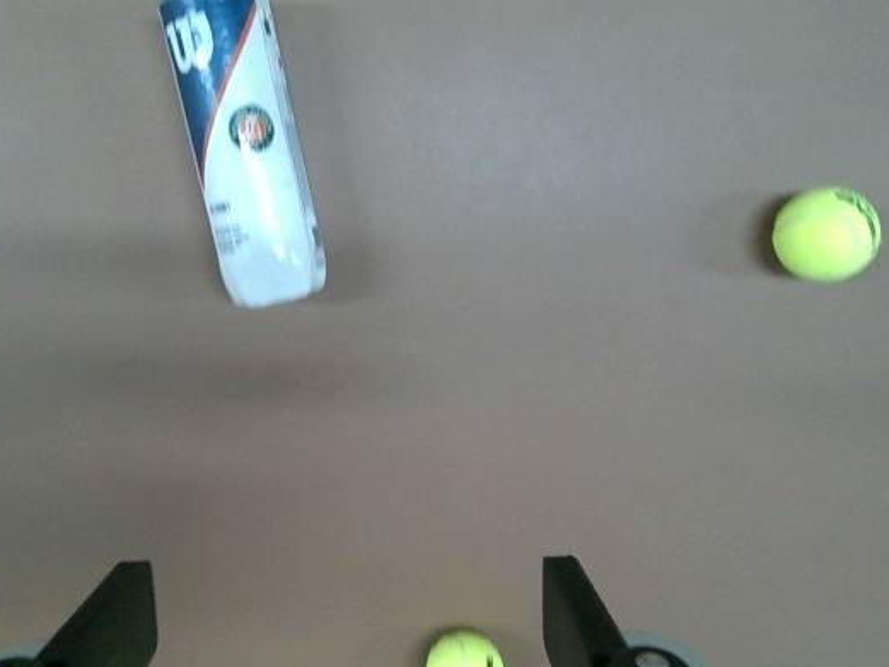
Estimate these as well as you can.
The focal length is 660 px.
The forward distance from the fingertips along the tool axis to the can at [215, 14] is 27 centimetres.
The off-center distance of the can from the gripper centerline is 10 centimetres to the left.
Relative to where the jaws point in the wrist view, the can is 22 centimetres up.
